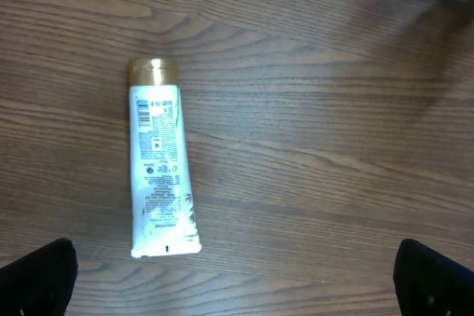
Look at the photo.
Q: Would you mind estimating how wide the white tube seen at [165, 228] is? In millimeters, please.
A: 56 mm.
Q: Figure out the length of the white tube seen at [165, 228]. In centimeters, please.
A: 21.0 cm.
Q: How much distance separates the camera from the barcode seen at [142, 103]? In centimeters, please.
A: 29.0 cm.
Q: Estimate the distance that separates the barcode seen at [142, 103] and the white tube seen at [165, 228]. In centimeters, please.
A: 13.5 cm.
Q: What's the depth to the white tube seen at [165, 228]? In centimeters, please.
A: 32.4 cm.
